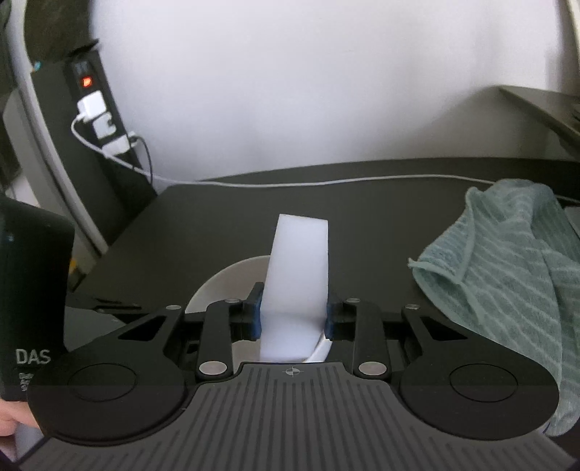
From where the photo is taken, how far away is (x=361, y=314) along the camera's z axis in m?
0.088

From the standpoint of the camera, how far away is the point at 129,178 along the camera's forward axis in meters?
0.661

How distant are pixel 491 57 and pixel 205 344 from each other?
60.0 centimetres

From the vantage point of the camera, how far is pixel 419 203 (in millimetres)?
379

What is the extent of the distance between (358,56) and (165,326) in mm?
526

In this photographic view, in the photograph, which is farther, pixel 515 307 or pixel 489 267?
pixel 489 267

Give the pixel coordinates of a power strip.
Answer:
[98,120]

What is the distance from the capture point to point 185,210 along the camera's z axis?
533mm

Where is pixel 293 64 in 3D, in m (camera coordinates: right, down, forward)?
(-0.003, -0.332, 0.464)

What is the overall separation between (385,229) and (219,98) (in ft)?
1.518

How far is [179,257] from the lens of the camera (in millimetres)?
403

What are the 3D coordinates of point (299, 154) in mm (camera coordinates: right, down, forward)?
(11, -171, 588)

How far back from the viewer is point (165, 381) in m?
0.050

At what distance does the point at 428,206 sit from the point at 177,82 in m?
0.607

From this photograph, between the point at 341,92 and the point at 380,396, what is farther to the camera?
the point at 341,92

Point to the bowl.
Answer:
(225, 283)

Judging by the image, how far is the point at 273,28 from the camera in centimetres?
42.0

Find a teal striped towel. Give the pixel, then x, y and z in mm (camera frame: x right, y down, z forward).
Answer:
(508, 275), at (215, 46, 207)

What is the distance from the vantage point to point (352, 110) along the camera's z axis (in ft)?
1.637

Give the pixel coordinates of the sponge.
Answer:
[297,275]

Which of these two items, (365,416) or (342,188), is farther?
(342,188)
